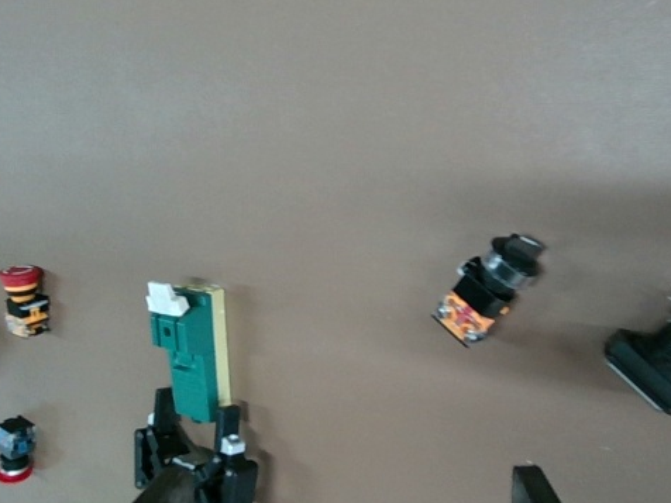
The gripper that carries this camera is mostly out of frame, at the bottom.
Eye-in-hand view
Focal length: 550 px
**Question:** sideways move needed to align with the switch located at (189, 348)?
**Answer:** 15.3 centimeters to the left

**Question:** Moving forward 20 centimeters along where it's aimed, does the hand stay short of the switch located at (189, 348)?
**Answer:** yep

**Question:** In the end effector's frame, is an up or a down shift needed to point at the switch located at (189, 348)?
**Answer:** down

